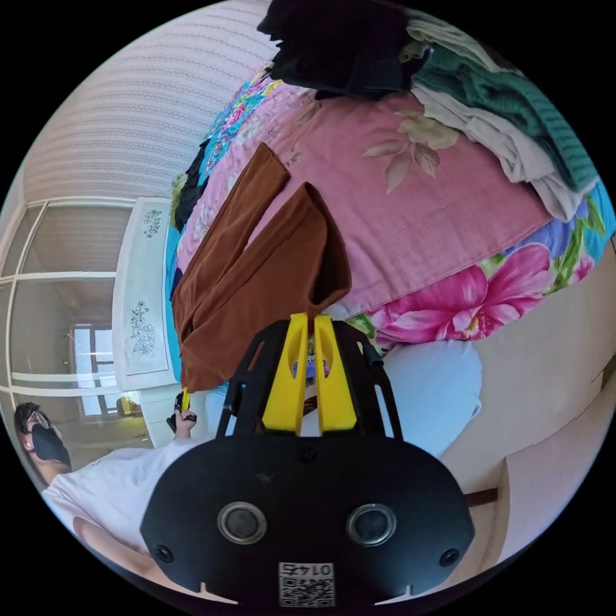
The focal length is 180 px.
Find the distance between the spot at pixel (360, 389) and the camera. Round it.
~7cm.
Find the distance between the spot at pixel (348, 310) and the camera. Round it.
~21cm.
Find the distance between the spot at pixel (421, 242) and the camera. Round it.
~15cm.
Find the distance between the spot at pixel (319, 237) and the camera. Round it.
~22cm.
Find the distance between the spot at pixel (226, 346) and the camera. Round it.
~41cm.
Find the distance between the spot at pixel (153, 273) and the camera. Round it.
~113cm.
